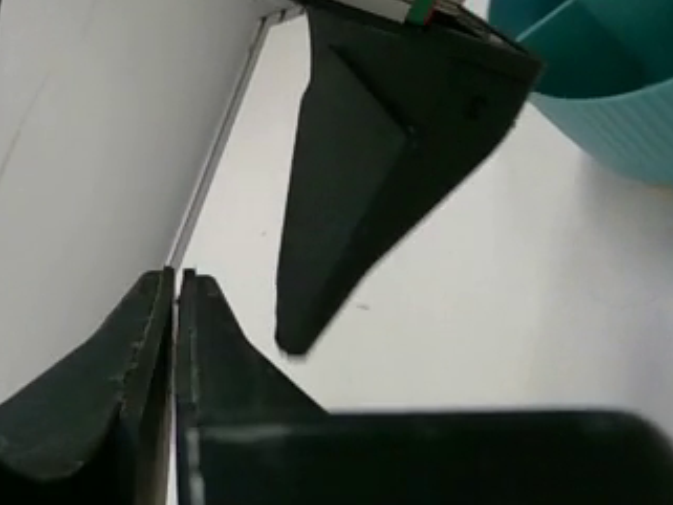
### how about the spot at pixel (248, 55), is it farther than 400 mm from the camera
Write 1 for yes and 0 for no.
1

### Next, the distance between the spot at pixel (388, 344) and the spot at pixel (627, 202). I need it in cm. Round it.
15 cm

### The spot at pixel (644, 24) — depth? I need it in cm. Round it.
35 cm

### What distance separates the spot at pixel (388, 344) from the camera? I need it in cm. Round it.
48 cm

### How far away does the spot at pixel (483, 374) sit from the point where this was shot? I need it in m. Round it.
0.43 m

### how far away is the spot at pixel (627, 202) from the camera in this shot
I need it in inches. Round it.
16 in

